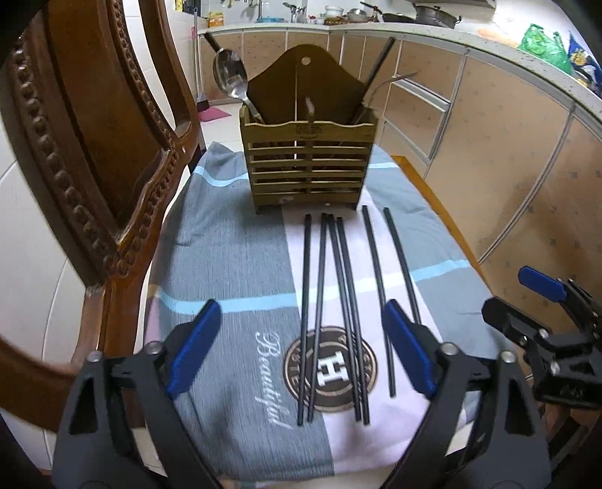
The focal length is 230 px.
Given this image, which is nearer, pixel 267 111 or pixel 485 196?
pixel 267 111

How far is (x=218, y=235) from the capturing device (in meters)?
0.271

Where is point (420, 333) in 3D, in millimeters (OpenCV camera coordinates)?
(46, 37, 76)

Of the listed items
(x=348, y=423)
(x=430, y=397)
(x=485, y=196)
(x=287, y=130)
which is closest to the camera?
(x=430, y=397)

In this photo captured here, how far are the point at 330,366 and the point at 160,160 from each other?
0.885 ft

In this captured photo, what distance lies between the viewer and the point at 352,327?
200mm

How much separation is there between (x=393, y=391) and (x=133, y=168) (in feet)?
0.992

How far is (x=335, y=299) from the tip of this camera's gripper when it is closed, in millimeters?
100

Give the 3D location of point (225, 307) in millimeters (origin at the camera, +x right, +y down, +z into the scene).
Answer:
(-75, 68, 212)

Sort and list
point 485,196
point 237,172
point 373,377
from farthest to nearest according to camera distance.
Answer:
point 485,196, point 237,172, point 373,377

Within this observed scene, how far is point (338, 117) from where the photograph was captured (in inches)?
9.95

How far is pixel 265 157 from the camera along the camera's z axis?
9.31 inches

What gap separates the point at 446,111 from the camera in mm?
571

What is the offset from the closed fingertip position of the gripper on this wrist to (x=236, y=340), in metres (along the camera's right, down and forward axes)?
(-0.060, 0.059, 0.061)

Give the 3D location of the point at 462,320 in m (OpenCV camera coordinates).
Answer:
(0.174, 0.088, 0.194)

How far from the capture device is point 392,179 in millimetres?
341

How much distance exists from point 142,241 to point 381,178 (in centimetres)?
33.3

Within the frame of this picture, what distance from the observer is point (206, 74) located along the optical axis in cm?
154.4

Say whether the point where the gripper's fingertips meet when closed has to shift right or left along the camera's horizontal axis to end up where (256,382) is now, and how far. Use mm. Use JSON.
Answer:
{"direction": "left", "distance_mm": 38}

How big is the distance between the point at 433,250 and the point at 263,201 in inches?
8.83

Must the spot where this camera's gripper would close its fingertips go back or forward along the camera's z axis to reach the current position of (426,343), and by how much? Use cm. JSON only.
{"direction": "back", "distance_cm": 6.0}

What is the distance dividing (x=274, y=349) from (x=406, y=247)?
0.191 meters

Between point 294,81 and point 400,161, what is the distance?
0.928ft

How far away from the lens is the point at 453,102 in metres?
0.536

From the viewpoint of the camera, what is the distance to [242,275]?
0.238 m

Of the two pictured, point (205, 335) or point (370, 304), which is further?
point (370, 304)

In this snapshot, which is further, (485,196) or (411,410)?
(485,196)
